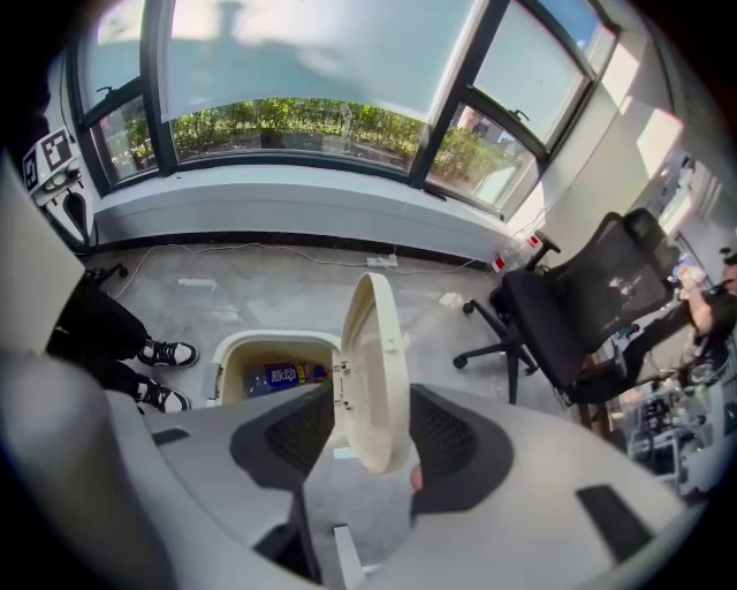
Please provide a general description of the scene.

The photo shows a bright indoor room with a grey floor and large dark-framed windows, beyond which green shrubs can be seen. A gripper with black fingers is in the foreground beside an open cream container, and a black office chair stands to the right. Parts of people are visible at both sides of the room.

Check if the blue packet near x=282, y=375 is closer to camera than the bin near x=235, y=350.

No

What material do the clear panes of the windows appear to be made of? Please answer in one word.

Glass

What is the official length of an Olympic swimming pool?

An Olympic swimming pool is officially 50 metres long.

Find which of the point at x=453, y=331 and the point at x=487, y=184 lies farther from the camera. Reply in plain English.

The point at x=487, y=184, it's more distant.

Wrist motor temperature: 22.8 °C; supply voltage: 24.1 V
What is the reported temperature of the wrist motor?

The reported temperature of the wrist motor is 22.8 °C.

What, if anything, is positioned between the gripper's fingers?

A cream-coloured, rounded lid is positioned between the gripper's fingers.

